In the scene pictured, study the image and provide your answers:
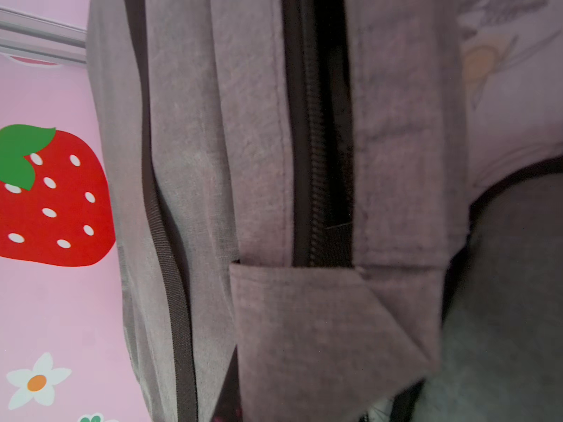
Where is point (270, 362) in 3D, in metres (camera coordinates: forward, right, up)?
(0.067, -0.003, -0.041)

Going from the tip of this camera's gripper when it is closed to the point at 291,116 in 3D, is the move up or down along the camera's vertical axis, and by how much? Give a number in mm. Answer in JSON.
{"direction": "up", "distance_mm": 77}

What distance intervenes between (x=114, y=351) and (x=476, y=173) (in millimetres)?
485

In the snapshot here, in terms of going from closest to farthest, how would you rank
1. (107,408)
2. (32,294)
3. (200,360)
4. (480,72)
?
(480,72) → (200,360) → (32,294) → (107,408)

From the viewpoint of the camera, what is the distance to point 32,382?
28.4 centimetres

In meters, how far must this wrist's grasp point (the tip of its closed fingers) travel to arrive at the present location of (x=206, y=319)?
0.042

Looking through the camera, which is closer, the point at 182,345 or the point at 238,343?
the point at 238,343

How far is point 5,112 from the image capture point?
279 millimetres

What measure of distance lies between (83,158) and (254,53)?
1.362 ft

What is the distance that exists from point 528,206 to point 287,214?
72mm

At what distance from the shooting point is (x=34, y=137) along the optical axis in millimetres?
305

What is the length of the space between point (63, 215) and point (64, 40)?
23.5 cm

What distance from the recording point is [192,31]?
8.6 centimetres

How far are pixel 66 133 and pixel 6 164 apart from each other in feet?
0.277

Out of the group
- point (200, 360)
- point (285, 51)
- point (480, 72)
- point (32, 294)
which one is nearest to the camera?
point (285, 51)

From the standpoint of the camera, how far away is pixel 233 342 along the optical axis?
10.8cm

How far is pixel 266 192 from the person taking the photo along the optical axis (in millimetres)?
70

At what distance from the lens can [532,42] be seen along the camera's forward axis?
0.255 feet

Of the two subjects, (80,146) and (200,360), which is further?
(80,146)

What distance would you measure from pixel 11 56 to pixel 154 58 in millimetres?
385

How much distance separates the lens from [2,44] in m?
0.275

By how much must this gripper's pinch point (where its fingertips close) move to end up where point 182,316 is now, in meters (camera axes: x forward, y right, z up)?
(0.040, -0.049, -0.006)

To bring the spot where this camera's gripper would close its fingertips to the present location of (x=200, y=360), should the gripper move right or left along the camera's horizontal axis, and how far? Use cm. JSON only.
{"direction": "left", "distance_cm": 3.7}

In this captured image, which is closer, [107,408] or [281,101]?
[281,101]

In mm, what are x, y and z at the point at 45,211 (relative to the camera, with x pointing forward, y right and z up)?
(313, -352, -1)

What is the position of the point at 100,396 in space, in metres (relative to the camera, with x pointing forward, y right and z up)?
(0.330, -0.284, -0.273)

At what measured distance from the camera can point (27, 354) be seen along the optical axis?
285 mm
